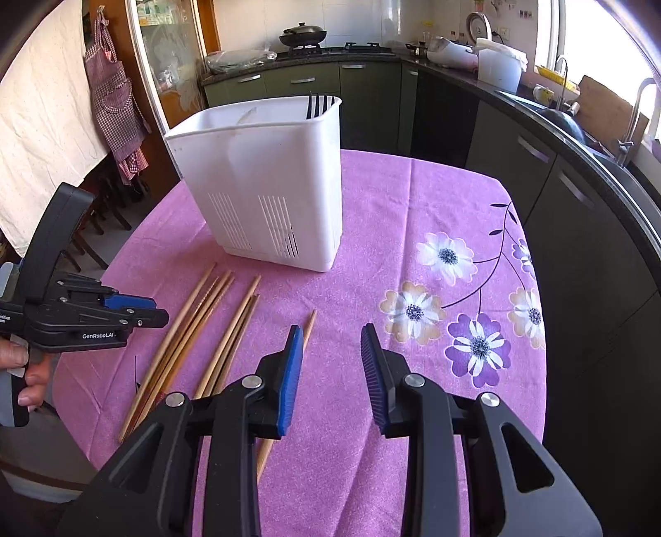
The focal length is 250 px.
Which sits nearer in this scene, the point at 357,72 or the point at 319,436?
the point at 319,436

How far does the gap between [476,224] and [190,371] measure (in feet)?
1.21

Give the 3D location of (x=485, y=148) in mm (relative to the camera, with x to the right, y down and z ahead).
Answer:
(547, -431, 687)

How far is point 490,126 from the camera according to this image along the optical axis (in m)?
0.61

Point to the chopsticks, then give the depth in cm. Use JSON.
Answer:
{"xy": [198, 326], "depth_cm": 22.7}

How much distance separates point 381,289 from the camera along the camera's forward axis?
0.789ft

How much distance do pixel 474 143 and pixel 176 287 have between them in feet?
3.30

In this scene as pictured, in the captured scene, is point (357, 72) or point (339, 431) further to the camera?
point (357, 72)

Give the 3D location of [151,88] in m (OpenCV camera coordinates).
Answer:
(-0.787, -0.820, 0.696)

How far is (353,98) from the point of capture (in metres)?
1.37

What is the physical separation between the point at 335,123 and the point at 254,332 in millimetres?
188

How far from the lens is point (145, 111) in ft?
2.59

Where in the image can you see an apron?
(112, 99)

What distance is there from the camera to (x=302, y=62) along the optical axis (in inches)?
44.74

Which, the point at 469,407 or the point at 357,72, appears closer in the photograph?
the point at 469,407

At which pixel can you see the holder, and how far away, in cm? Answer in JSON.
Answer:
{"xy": [265, 182], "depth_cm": 17.5}

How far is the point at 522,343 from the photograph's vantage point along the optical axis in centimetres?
18.9

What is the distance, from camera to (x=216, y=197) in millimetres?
201

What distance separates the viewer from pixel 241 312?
23.4cm

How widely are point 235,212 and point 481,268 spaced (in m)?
0.26
